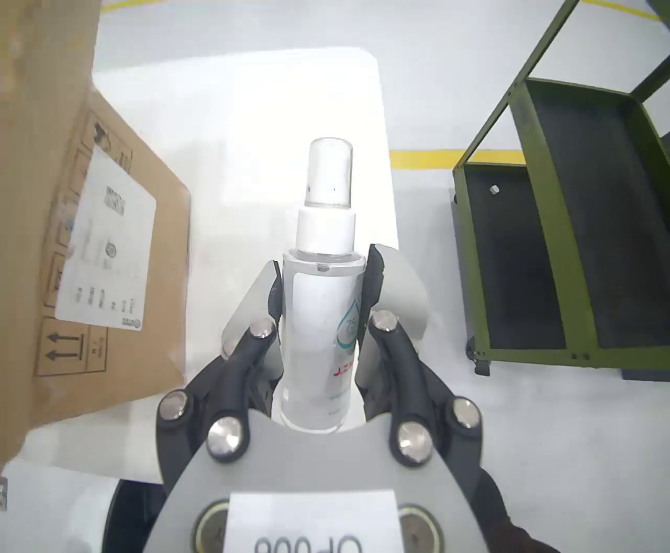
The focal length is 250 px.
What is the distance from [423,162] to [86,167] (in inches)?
45.27

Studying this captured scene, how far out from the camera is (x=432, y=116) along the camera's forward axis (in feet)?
3.817

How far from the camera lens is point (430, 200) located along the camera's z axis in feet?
3.326

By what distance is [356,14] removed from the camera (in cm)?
140.2

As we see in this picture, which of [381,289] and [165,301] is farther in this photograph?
[165,301]

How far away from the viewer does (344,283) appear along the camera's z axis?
0.337 feet

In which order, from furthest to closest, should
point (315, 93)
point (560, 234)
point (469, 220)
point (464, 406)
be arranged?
point (469, 220), point (560, 234), point (315, 93), point (464, 406)

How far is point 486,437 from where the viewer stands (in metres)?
0.747

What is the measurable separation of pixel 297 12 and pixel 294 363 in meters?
2.044

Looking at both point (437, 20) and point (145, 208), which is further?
point (437, 20)

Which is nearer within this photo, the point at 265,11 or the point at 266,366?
the point at 266,366

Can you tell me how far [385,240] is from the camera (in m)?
0.293

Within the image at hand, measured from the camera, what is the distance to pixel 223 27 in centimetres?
137.2

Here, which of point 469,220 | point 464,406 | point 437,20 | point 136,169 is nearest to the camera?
point 464,406

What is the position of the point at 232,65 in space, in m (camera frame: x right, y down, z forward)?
(-0.154, -0.327, 0.390)

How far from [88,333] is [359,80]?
441mm

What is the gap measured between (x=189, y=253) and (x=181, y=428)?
0.904 ft

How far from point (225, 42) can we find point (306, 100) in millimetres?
1498

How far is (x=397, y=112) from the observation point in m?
1.171

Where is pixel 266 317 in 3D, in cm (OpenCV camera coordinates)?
(-2.2, 1.9, 9.2)

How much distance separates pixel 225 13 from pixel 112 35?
2.413ft

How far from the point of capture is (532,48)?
134.5cm

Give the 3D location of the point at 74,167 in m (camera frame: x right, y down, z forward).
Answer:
(-0.161, -0.063, 0.149)
